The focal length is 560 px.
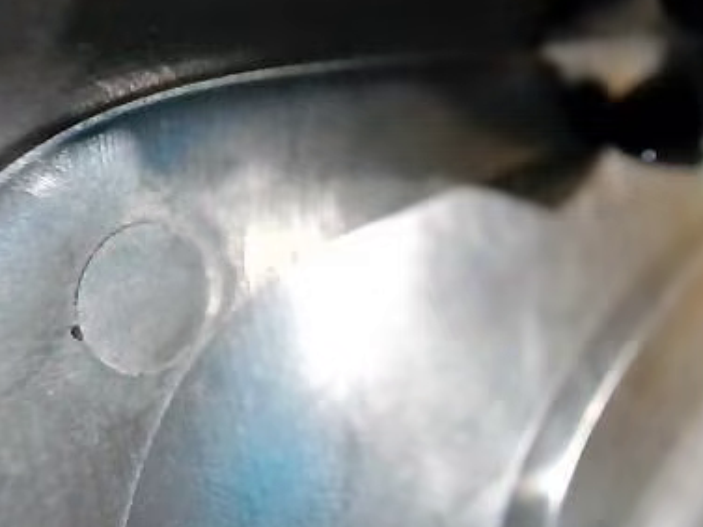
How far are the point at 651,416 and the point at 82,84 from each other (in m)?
0.110

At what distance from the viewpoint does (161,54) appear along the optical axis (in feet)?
0.190

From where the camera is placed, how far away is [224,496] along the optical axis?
0.069m

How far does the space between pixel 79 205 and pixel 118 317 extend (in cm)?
1.2

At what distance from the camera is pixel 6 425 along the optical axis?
0.187 ft

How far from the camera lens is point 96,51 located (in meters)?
0.055

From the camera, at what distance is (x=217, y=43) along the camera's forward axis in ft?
0.197

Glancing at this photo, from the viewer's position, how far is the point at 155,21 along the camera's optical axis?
0.056 m

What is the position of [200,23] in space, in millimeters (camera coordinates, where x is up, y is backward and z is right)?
(25, -58, -16)

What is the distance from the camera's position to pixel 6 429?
0.187ft

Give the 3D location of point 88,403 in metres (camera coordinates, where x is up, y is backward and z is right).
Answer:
(-0.014, -0.061, -0.027)

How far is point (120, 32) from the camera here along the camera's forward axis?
0.181ft

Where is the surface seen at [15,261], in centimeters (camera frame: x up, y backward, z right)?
(0.0, -5.6, -3.2)

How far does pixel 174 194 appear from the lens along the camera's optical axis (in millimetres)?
63

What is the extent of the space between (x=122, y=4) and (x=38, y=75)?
0.010 m
